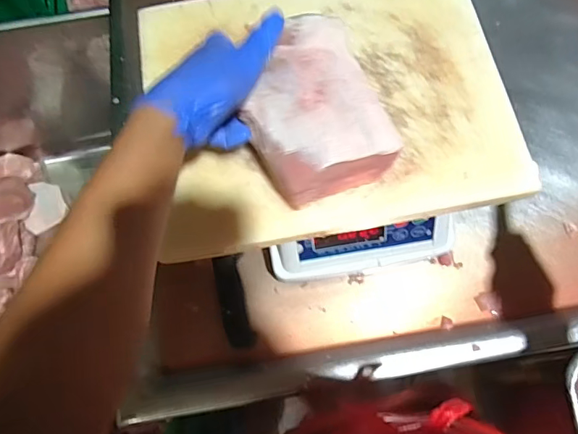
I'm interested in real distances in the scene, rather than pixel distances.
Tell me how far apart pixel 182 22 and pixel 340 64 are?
21.8 cm

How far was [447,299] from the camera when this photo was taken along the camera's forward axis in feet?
1.956

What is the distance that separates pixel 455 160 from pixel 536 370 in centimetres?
60.9

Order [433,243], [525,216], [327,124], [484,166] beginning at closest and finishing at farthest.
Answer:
[327,124]
[484,166]
[433,243]
[525,216]

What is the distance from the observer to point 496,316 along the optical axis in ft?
1.911

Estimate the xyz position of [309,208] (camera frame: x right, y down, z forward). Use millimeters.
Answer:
(21, -9, 447)

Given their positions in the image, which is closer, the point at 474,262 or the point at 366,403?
the point at 474,262

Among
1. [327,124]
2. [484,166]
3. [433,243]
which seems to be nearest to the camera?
[327,124]

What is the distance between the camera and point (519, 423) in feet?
2.964

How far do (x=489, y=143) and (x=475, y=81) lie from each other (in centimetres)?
7.4

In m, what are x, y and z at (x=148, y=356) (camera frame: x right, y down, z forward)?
(-0.167, 0.167, 0.573)

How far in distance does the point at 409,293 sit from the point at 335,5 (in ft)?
1.208

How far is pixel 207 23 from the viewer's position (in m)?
0.542

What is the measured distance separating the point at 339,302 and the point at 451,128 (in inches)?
10.37

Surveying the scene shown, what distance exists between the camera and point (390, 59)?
1.646 ft

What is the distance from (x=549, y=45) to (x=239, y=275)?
601 millimetres

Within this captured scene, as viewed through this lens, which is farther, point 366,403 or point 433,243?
point 366,403

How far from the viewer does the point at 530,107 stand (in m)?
0.675

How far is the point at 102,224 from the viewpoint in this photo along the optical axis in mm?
297

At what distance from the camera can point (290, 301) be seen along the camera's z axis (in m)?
0.600

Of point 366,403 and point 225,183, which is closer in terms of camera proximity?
point 225,183

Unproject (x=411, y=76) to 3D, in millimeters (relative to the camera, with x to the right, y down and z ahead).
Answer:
(133, -152, 491)

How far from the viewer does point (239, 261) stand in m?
0.614
